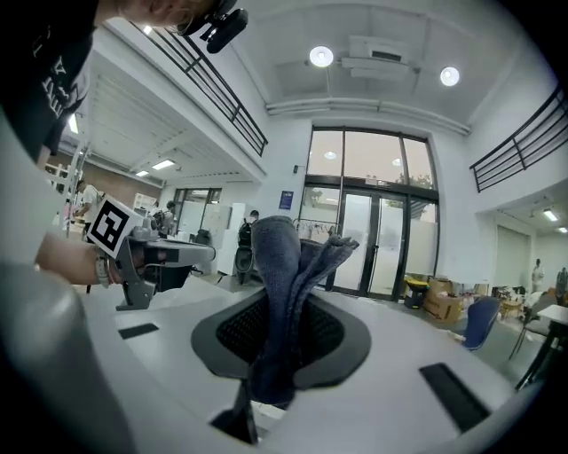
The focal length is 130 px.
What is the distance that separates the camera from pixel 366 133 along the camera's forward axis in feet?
9.504

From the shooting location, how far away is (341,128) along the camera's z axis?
123.53 inches

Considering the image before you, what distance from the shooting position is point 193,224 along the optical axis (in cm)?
423.0

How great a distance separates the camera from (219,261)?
290.5 cm

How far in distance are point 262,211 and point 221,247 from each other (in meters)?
1.302

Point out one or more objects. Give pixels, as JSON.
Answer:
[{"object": "cloth", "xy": [281, 285]}]

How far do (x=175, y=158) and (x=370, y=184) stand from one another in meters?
5.002

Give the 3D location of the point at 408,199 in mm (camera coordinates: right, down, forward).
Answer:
(2801, -546, 2370)

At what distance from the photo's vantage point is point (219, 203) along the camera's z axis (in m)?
3.781

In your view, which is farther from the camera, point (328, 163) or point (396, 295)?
point (328, 163)

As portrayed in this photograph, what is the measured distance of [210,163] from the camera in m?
3.160

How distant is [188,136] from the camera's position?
1.881 m

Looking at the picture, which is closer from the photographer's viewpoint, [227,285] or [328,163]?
[227,285]

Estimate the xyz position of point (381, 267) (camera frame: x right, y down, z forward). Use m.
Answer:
(2.075, 0.941, 2.445)

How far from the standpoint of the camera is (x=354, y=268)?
2.635 meters

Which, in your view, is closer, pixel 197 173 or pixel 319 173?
pixel 319 173

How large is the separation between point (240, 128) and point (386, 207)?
3.682 metres

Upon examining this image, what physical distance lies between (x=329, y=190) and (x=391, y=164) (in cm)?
171.7
